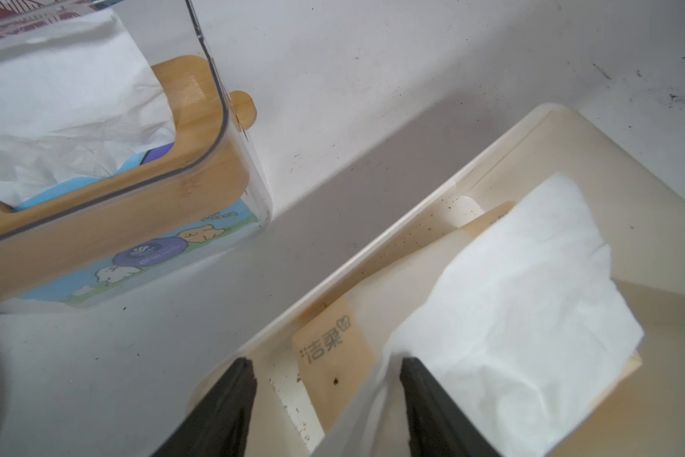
From the tissue paper at (68, 103), which vertical direction in the image leads to the tissue box at (70, 251)? Say up or down.
Answer: down
Toward which side of the image, left or right, must the tissue box at (70, 251) move to be horizontally centred?
Answer: right
Does the tissue paper at (68, 103) have to shift right or left so it's in the horizontal middle of the photo?
Answer: right
